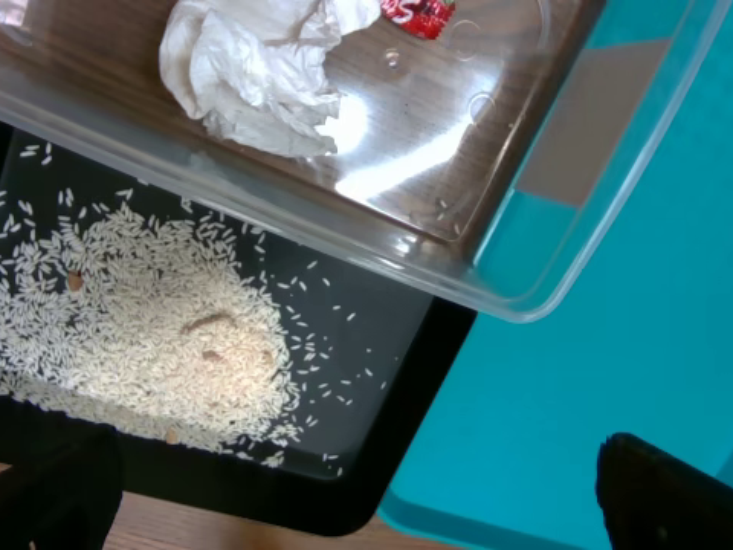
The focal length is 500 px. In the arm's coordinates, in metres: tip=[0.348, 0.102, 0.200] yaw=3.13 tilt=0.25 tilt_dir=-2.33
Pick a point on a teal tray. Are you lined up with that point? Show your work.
Teal tray: pixel (686, 346)
Where the gripper would land: (302, 241)
Gap right in the picture ≈ 0.277 m
Gap up in the picture ≈ -0.087 m
Picture right, in the arm's axes = (cos(yaw), sin(yaw)) = (cos(3.13), sin(3.13)) = (-1.000, 0.012)
Picture up, in the arm's axes = (-sin(yaw), cos(yaw)) = (-0.012, -1.000)
Move = gap right × picture right + gap up × picture up = 0.277 × (-1.000, 0.012) + (-0.087) × (-0.012, -1.000) = (-0.276, 0.090) m
Goal = tip + move = (0.348, 0.102) + (-0.276, 0.090) = (0.072, 0.192) m
Distance to move = √((-0.276)² + 0.090²) = 0.290 m
Lined up (within 0.02 m)? 0.290 ≥ 0.02, so no
